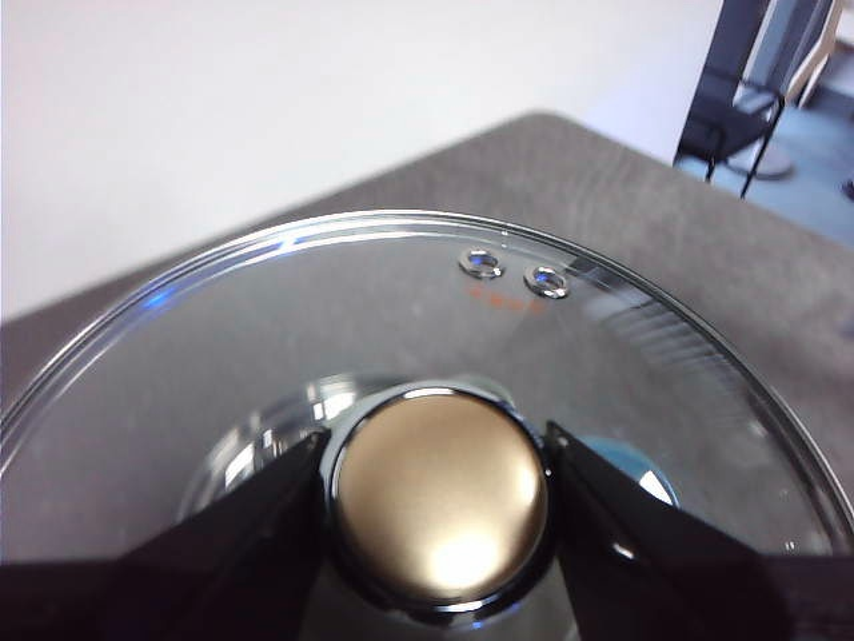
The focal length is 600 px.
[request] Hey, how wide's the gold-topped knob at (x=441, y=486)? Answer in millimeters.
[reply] I'd say 35 mm.
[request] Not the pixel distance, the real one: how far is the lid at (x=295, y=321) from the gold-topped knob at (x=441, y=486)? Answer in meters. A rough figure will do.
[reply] About 0.10 m apart.
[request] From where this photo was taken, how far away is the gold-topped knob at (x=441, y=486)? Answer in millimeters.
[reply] Maybe 100 mm.
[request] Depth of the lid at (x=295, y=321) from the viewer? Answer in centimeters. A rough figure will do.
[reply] About 19 cm from the camera.
